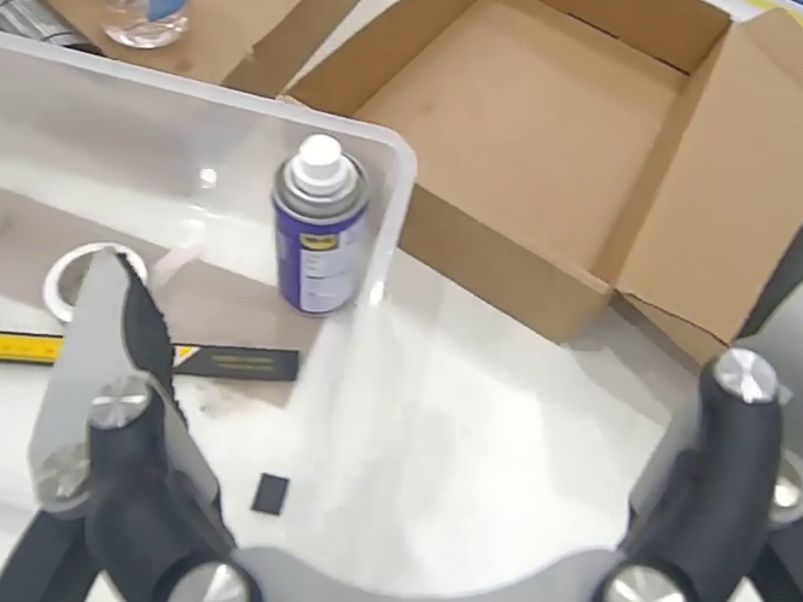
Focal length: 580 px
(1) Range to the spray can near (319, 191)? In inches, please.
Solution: 9.8 in
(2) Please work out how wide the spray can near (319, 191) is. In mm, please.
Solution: 40 mm
